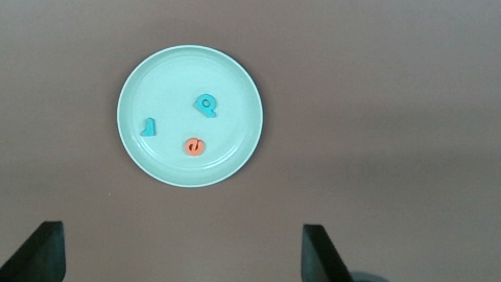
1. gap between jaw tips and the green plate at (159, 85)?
About 16.1 inches.
